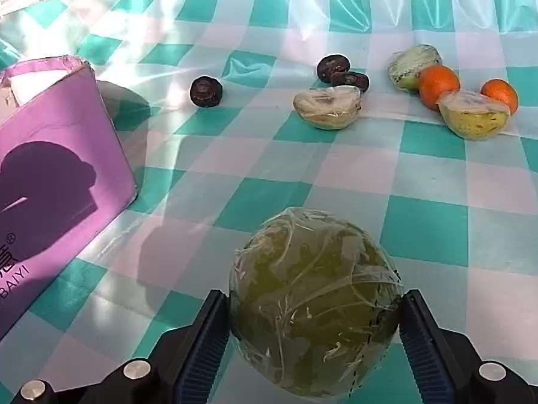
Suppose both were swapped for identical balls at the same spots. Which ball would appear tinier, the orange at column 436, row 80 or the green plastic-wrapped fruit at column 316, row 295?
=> the orange
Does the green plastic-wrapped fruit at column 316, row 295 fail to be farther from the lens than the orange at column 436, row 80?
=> yes
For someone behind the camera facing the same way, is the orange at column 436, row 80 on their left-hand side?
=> no
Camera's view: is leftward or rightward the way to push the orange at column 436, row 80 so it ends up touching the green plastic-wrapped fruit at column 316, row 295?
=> leftward
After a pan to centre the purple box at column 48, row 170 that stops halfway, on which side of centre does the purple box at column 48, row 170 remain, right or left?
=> left
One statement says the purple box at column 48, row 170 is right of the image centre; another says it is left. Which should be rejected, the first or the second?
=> the first
